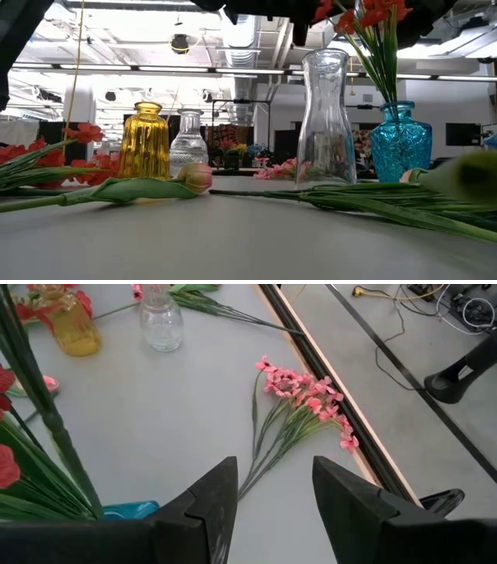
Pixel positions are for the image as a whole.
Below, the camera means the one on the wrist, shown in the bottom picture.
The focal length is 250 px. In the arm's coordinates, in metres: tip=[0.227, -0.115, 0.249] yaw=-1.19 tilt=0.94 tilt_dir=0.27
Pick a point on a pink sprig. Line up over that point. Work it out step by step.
Pink sprig: at (302, 408)
Where the gripper would land: (231, 545)
Error right in the image: about 0.107 m
Error up in the image: about 0.209 m
Image right, in the arm's axes = (cos(yaw), sin(yaw)) = (cos(-1.19), sin(-1.19)) = (0.372, -0.928)
Image up, in the arm's axes = (-sin(yaw), cos(yaw)) = (0.928, 0.372)
Move = error right * image right + error up * image up = 0.107 * (0.372, -0.928) + 0.209 * (0.928, 0.372) = (0.234, -0.022) m
Target = tip + move = (0.227, -0.115) + (0.234, -0.022) = (0.461, -0.137) m
Distance to move = sqrt(0.234^2 + (-0.022)^2) = 0.235 m
Already lined up (within 0.02 m)? 0.235 >= 0.02, so no
